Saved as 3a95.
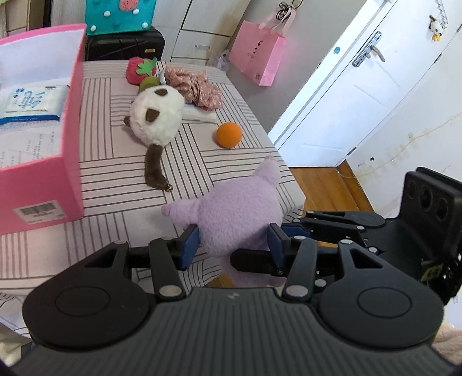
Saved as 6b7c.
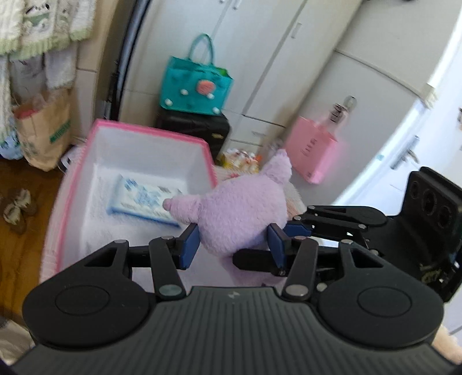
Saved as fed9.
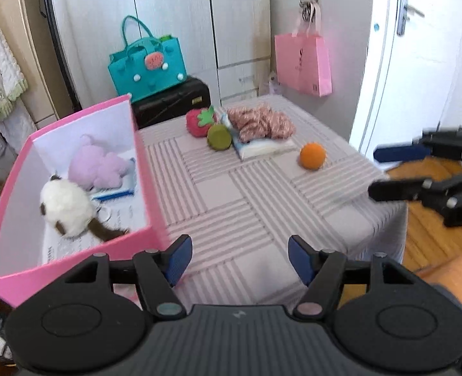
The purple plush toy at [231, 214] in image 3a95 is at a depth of 15.8 centimeters.
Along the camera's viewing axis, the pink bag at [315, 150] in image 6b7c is 107.1 centimeters out.
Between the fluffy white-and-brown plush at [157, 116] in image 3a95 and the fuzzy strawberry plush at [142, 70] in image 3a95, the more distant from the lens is the fuzzy strawberry plush.
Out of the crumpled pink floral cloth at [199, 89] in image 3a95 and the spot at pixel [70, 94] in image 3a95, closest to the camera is the spot at pixel [70, 94] in image 3a95.
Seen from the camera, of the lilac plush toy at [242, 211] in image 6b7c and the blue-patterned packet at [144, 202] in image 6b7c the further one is the blue-patterned packet.
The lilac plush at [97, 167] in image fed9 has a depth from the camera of 32.0 centimeters.
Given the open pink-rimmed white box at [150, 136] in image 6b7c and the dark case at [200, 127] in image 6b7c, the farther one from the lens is the dark case.
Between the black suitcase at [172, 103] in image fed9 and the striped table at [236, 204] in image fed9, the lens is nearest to the striped table.
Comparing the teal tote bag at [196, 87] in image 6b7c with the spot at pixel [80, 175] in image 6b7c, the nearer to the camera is the spot at pixel [80, 175] in image 6b7c.
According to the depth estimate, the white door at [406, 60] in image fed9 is 71.9 centimeters from the camera.
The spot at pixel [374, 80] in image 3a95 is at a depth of 88.5 centimeters.
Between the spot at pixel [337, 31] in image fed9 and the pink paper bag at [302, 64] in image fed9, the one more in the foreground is the spot at pixel [337, 31] in image fed9.
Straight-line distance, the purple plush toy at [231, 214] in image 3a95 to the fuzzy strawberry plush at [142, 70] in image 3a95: 31.7 centimeters.
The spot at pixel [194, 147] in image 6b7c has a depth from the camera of 39.0 centimeters.
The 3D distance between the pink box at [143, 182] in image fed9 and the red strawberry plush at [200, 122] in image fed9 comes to 22.9 centimeters.
